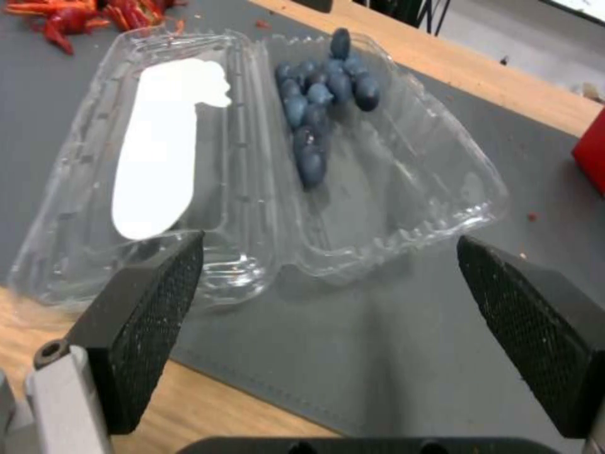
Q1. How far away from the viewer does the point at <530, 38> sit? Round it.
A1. It's roughly 2.25 m from the lens.

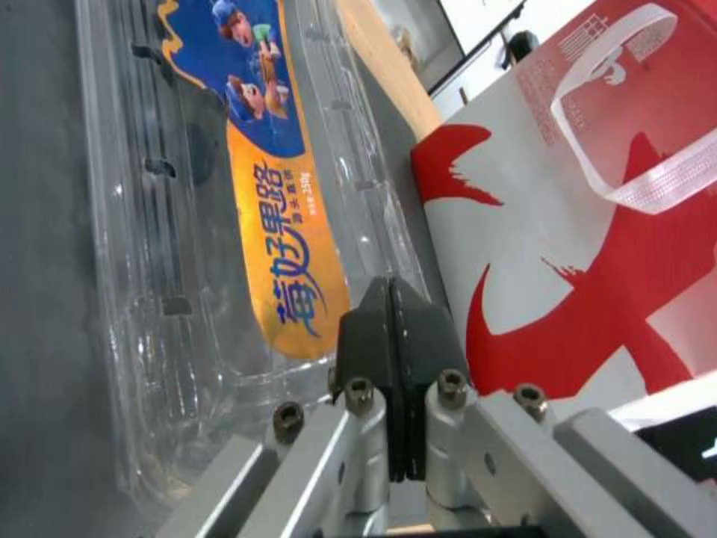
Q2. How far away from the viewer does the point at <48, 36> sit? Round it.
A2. It's roughly 0.13 m from the lens.

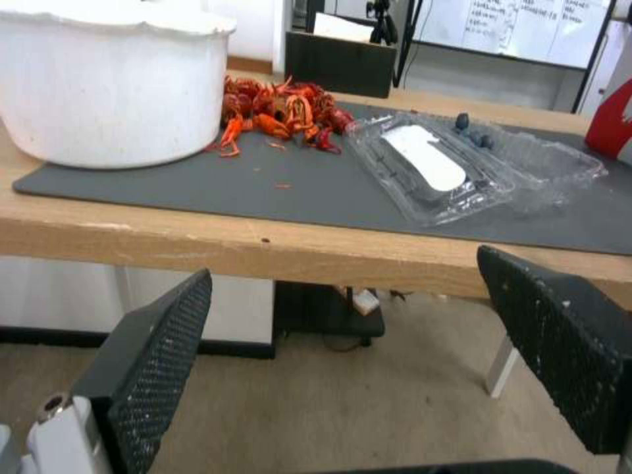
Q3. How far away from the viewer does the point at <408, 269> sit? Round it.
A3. It's roughly 0.23 m from the lens.

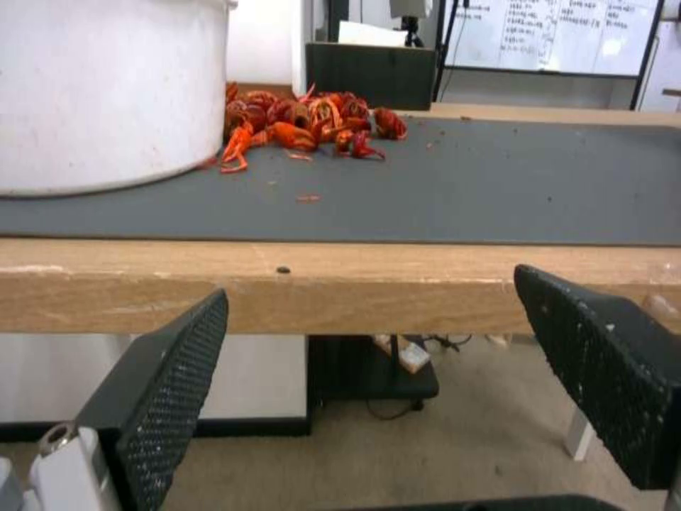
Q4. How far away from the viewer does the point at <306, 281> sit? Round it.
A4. It's roughly 0.14 m from the lens.

